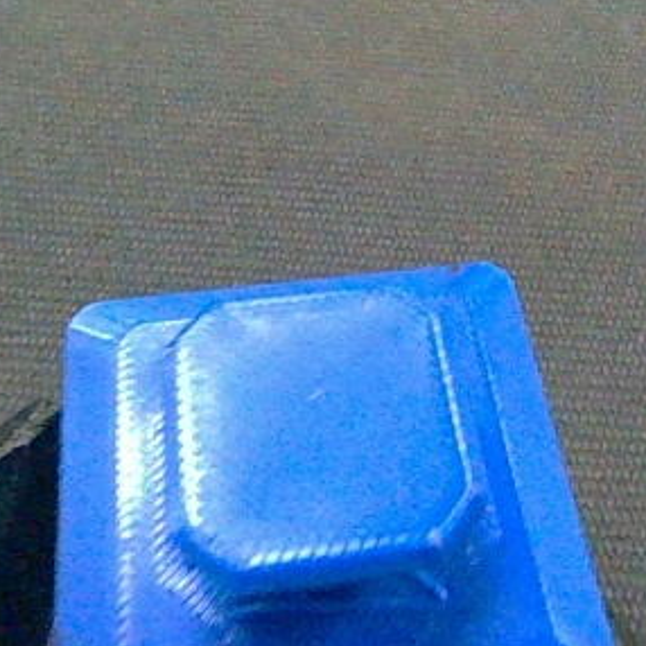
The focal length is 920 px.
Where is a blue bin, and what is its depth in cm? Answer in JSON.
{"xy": [324, 545], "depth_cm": 6.1}
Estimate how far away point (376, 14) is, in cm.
22.0
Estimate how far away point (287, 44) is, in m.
0.21
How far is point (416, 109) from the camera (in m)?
0.20
